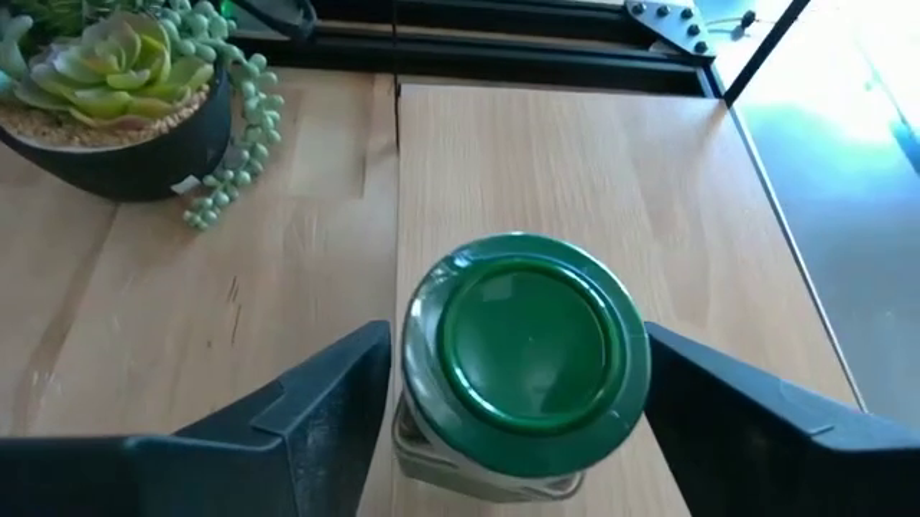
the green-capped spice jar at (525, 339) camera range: 81 millimetres
